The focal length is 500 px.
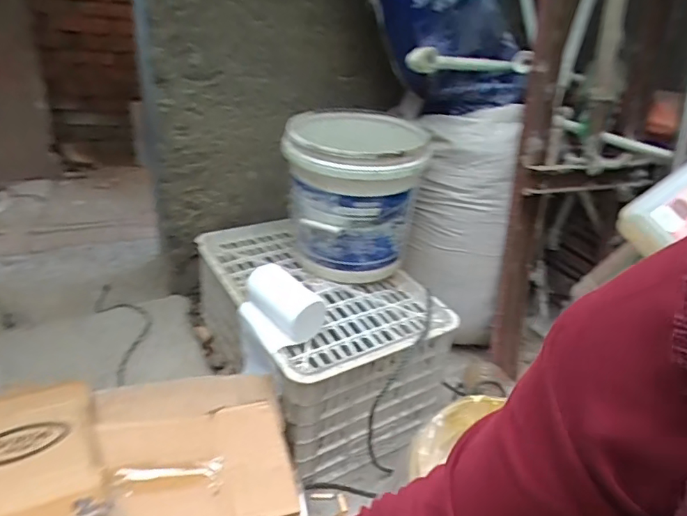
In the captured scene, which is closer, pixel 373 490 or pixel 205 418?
pixel 205 418

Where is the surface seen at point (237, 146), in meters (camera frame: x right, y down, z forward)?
(-0.237, -0.251, 1.119)

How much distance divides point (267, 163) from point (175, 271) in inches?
13.24

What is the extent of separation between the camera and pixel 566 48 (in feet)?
3.921

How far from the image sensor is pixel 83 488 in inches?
20.57

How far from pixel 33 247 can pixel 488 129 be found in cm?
134.2

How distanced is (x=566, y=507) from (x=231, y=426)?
57.4 cm

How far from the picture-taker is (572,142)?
116.5cm

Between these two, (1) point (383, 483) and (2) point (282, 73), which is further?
(2) point (282, 73)

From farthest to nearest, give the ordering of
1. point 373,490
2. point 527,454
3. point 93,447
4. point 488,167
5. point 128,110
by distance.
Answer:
1. point 128,110
2. point 488,167
3. point 373,490
4. point 93,447
5. point 527,454

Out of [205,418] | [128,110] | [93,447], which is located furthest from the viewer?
[128,110]

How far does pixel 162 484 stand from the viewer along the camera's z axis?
23.49 inches

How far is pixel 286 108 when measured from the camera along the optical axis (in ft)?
3.744

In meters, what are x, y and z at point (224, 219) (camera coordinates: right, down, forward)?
(-0.284, -0.092, 1.185)

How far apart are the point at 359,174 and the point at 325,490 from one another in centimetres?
54.4

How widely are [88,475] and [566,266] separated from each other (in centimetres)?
126.8

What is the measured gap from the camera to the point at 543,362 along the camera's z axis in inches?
8.68

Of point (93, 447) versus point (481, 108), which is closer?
point (93, 447)

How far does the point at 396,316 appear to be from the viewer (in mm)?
906

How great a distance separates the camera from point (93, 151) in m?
2.350

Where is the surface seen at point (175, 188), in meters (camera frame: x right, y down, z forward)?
(-0.373, -0.154, 1.109)

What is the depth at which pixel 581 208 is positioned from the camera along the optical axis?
1.267 meters

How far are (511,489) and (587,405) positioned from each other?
0.170 feet
